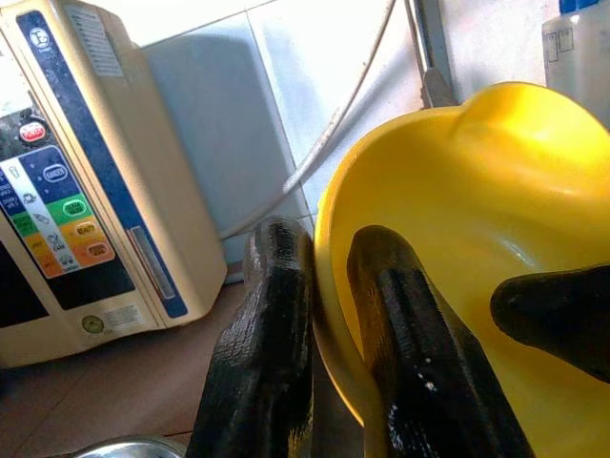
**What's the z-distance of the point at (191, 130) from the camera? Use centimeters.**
45.2 cm

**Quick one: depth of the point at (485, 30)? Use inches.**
16.0 in

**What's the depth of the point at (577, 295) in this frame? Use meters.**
0.108 m

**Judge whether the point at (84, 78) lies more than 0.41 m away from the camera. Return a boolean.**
False

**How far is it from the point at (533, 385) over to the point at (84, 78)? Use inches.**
12.8 in

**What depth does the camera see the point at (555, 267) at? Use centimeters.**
14.6 cm

